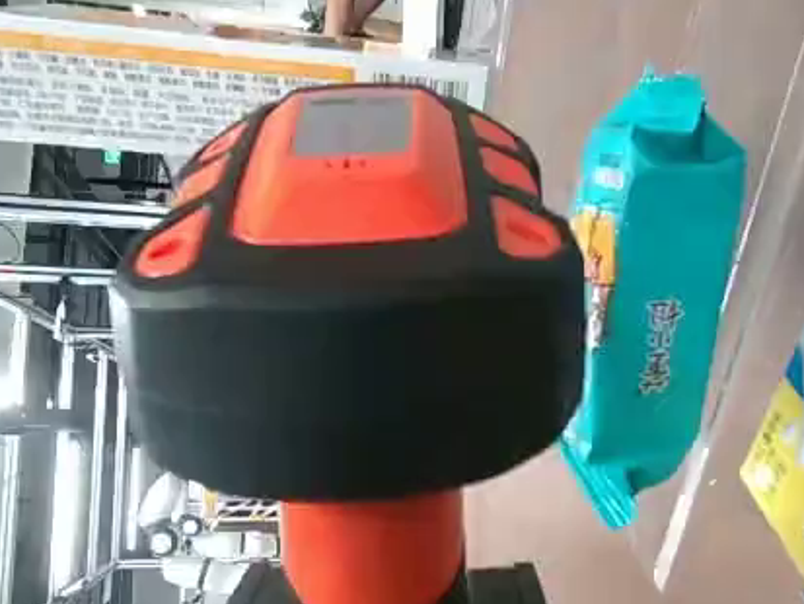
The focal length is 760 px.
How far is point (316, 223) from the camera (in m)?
0.086
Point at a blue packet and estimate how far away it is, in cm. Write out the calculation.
Position in the image: (655, 217)
Edge pixels: (601, 515), (681, 74)
Size in pixels = sqrt((681 - 601)**2 + (515 - 74)**2) = 448 px
Actual size ~ 12.2 cm
Depth = focal length * actual size / size in pixels = 760 * 12.2 / 448 = 20.7 cm
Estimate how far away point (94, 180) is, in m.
5.837
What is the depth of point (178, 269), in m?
0.080
